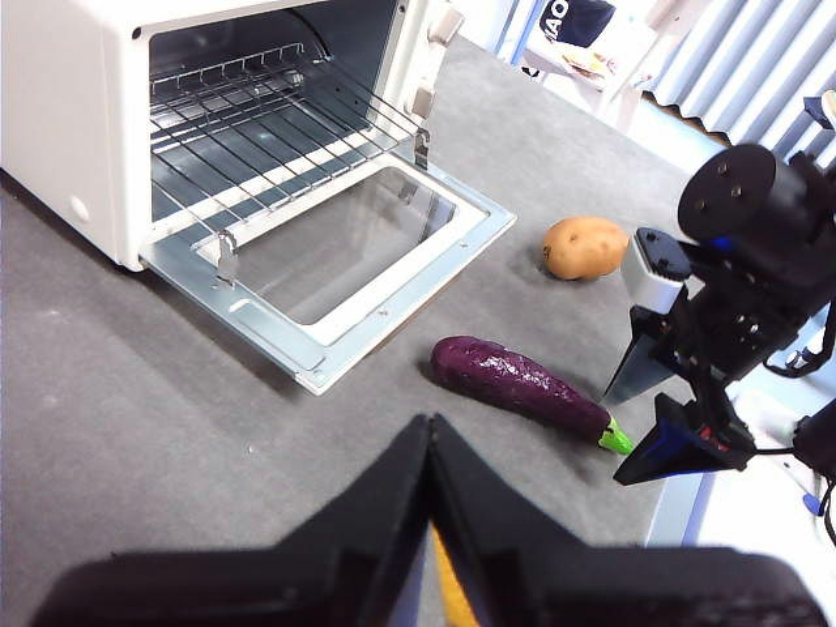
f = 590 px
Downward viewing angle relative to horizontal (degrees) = 44
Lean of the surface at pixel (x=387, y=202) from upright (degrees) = 90
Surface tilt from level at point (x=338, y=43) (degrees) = 90
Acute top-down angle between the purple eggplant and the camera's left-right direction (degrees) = 15
